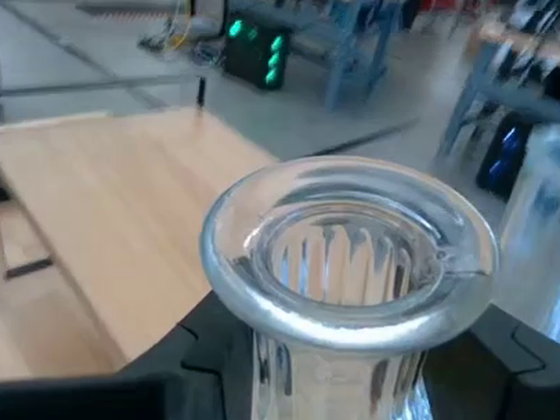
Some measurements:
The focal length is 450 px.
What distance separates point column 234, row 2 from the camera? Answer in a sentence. That's 3.44 metres.
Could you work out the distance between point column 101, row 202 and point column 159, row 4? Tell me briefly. ~4.71 metres
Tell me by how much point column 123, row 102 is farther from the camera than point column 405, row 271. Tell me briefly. About 2.66 metres.
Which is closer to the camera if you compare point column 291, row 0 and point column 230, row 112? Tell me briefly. Looks like point column 230, row 112.
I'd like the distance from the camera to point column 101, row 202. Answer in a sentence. Point column 101, row 202 sits about 0.31 metres away.
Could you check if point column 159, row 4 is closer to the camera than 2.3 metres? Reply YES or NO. NO
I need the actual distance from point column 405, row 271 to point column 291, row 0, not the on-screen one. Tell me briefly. Estimated: 3.67 metres.
